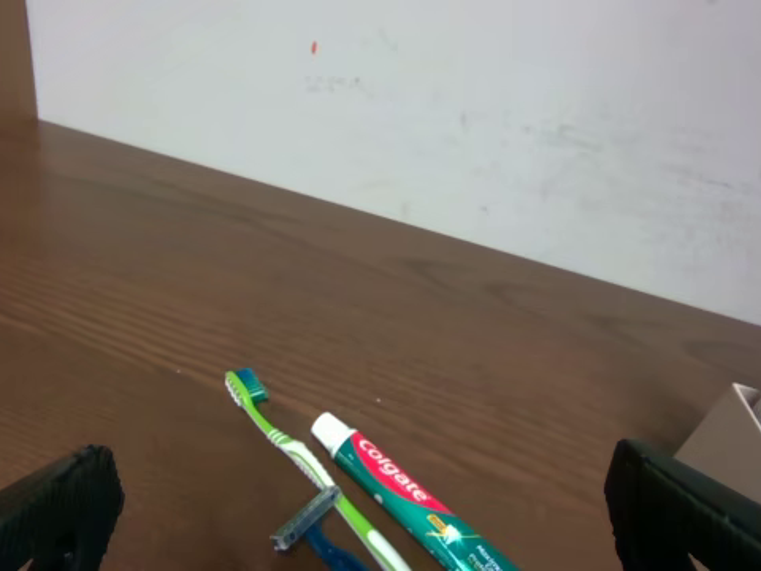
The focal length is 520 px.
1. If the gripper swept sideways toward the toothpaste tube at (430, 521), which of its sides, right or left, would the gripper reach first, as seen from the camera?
Left.
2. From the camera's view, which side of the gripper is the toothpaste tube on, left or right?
Right.
